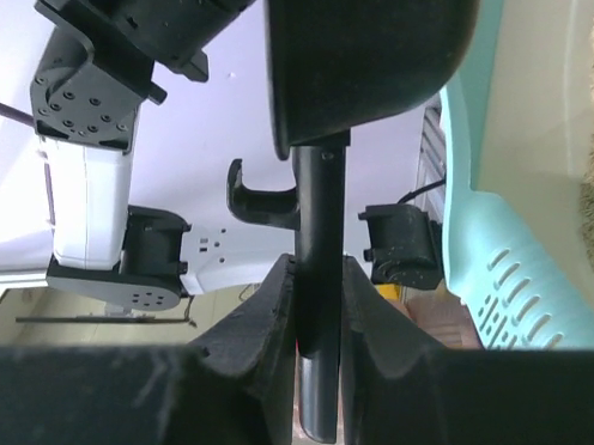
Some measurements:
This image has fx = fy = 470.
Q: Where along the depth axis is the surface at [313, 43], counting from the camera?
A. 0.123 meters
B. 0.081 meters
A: B.
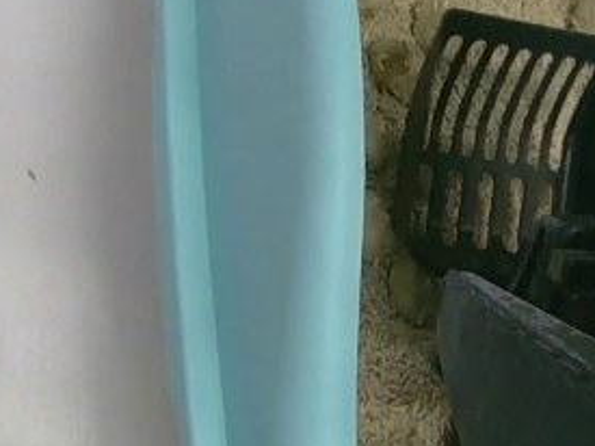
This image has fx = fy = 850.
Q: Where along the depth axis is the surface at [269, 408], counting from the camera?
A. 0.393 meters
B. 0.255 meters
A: B.
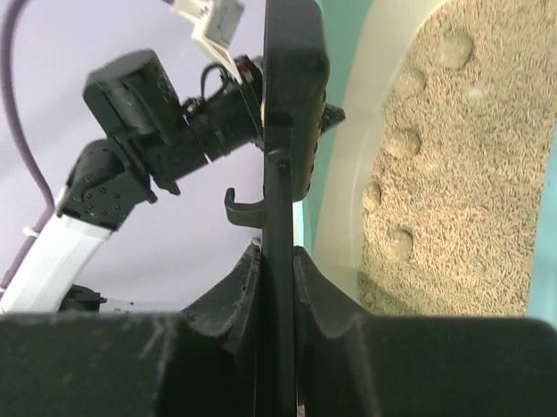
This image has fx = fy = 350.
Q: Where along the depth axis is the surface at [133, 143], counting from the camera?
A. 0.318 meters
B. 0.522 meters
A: A.
